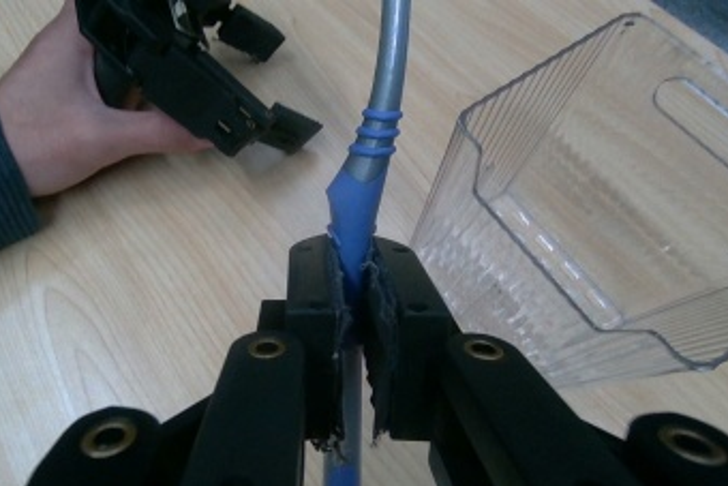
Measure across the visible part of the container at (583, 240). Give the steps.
Actual size ~ 13.3 cm
Edges: (583, 39), (583, 382)
Apparent size = 382 - 39 = 343 px
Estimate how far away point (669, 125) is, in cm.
18.6
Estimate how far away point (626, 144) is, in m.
0.207
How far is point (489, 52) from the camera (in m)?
0.332
